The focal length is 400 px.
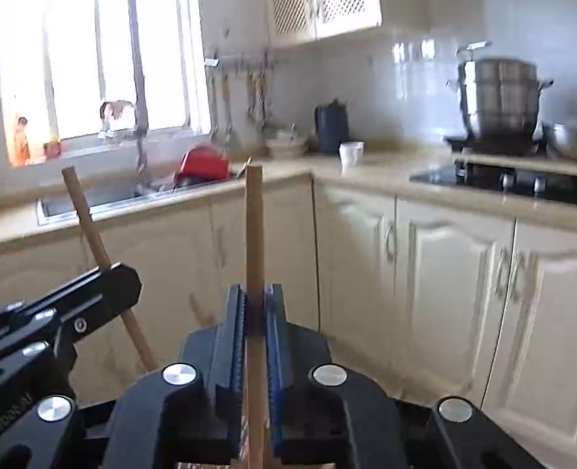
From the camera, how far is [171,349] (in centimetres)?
143.3

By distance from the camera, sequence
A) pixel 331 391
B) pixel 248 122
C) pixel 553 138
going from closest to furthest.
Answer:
1. pixel 331 391
2. pixel 553 138
3. pixel 248 122

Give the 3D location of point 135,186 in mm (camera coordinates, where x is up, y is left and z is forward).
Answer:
(202, 660, 1652)

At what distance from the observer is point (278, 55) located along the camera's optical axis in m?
2.155

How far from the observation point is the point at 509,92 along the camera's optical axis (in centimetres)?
109.2

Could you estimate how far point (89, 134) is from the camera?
5.603 feet

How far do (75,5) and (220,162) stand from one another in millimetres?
1112

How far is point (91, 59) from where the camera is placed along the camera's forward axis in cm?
167.4

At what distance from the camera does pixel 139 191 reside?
153.4 cm

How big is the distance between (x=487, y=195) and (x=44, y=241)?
1334 millimetres

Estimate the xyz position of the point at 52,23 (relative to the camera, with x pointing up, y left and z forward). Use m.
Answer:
(0.998, 1.125, 1.498)

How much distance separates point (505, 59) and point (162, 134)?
5.333 feet

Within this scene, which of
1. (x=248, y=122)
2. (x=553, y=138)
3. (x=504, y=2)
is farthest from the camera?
(x=248, y=122)

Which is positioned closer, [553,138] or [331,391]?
[331,391]

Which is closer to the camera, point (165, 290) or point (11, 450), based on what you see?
point (11, 450)

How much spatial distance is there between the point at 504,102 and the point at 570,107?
0.405 meters

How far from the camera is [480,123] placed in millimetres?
1188

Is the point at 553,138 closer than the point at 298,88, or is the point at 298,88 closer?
the point at 553,138

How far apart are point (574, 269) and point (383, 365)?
92.3 cm

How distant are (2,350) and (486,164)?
134.9cm

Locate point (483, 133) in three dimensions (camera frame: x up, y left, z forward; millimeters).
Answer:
(317, -648, 1191)

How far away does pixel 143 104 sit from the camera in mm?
1874

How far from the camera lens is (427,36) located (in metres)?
1.631
